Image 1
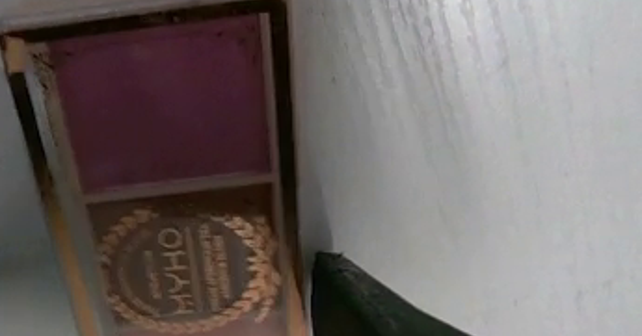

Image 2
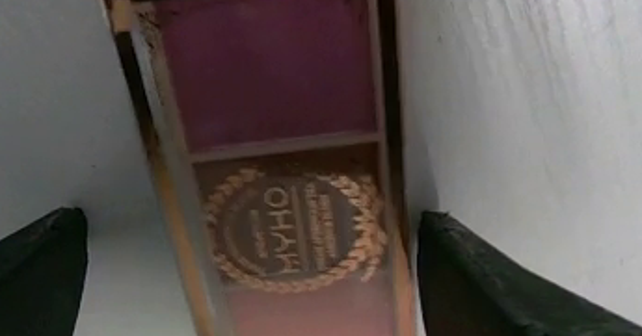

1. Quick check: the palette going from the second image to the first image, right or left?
Left.
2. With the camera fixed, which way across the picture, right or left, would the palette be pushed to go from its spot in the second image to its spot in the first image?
Left.
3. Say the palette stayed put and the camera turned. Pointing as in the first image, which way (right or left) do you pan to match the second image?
Left.
